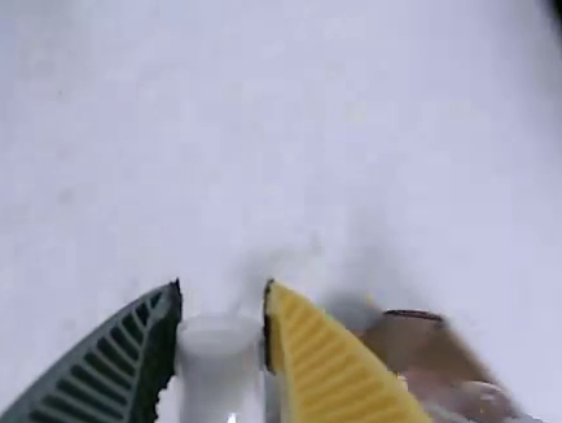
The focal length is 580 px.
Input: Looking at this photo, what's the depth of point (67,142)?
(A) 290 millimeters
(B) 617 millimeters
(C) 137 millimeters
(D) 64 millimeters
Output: A
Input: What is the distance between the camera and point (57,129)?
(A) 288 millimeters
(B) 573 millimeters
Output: A
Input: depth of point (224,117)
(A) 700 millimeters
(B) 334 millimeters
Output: B
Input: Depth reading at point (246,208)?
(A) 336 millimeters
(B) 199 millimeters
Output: A
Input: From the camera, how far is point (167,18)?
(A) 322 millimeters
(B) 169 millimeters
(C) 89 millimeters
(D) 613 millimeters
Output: A
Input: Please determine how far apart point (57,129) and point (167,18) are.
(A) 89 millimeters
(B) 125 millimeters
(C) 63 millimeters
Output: A
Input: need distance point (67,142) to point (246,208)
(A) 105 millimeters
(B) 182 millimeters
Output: A
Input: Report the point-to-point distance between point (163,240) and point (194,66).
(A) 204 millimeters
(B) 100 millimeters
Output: B
